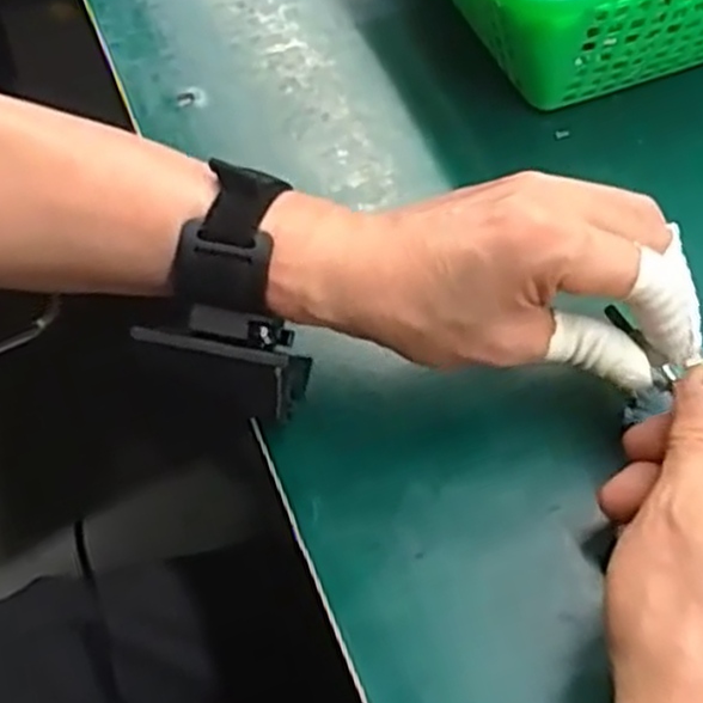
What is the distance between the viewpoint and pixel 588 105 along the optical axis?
0.506 m

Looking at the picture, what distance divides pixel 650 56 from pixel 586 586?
276 millimetres

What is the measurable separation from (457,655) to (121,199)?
0.691ft

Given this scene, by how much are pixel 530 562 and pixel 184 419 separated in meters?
0.953

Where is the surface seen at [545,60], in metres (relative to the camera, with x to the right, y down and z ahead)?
(0.098, -0.146, 0.454)

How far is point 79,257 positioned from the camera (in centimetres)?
36.9

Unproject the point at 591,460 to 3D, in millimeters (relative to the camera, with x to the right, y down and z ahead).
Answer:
(101, 45, 397)

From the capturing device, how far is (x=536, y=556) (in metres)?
0.382

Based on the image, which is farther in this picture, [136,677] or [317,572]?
[136,677]

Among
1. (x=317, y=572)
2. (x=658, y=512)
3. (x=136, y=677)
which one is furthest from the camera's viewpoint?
(x=136, y=677)

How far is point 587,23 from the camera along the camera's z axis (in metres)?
0.426

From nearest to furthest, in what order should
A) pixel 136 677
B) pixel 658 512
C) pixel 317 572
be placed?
pixel 658 512
pixel 317 572
pixel 136 677

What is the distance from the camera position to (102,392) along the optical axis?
132.3 cm

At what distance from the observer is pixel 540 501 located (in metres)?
0.394

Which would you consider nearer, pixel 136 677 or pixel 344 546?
pixel 344 546

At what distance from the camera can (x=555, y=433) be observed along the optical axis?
0.408 m

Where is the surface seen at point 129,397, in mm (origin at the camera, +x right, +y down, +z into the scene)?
(-290, 54, 1316)

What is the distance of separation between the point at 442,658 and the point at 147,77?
36.5 cm

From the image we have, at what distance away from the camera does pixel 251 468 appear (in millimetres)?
1234

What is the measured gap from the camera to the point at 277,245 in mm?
359

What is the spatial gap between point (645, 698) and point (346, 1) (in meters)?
0.435

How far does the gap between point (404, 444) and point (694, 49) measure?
268 millimetres
